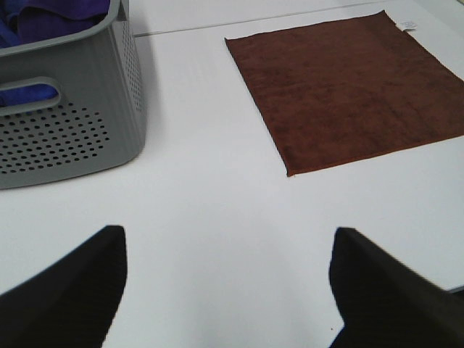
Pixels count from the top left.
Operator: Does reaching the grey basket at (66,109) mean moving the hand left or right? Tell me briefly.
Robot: Relative to the gripper, the grey basket at (66,109) is on the left.
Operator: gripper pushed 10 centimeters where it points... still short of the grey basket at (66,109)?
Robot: Yes.
